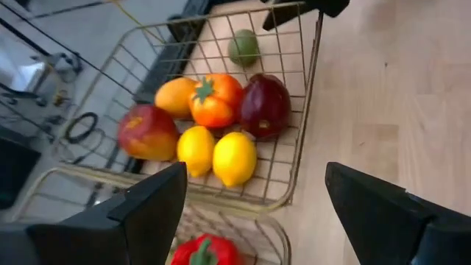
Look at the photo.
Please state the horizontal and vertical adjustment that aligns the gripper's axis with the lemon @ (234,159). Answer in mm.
14 to the left / 65 down
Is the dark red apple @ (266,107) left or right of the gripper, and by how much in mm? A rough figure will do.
23 to the right
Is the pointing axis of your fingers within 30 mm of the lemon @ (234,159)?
No.
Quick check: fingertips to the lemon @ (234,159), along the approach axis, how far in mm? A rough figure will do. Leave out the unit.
151
